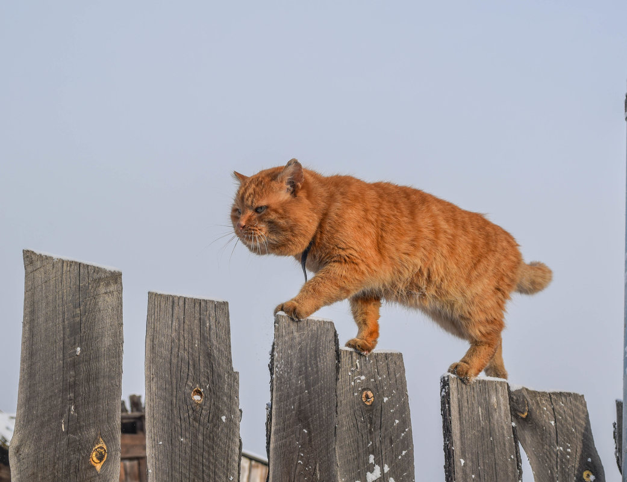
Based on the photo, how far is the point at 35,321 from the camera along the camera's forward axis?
2.06 metres

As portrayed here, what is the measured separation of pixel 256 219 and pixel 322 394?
1.11 m

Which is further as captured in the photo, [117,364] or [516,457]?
[516,457]

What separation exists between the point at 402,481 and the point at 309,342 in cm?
75

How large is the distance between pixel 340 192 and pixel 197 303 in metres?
1.38

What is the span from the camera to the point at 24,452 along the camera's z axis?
2.00 m

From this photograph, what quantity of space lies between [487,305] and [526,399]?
717mm

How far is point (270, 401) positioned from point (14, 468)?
96 centimetres

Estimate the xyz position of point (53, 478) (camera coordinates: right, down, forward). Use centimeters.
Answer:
(-90, 82, 202)

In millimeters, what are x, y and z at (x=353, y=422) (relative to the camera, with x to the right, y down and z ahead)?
(175, 799, 2557)

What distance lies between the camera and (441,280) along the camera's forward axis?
3.47 metres

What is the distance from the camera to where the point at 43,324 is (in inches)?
81.2

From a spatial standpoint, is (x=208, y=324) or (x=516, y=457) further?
(x=516, y=457)

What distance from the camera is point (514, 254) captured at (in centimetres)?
381

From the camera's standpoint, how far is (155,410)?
2209 mm

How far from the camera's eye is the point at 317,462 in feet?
7.86

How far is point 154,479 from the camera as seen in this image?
85.9 inches

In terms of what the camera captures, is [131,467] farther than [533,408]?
Yes

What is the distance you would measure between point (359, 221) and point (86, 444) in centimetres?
182

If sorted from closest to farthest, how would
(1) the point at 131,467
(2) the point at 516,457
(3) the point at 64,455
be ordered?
(3) the point at 64,455
(2) the point at 516,457
(1) the point at 131,467

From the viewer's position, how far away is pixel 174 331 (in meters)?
2.25

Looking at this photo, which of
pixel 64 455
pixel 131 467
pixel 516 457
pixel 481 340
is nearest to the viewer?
pixel 64 455

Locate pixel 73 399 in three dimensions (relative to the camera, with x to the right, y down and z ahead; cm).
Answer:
(-85, 56, 207)
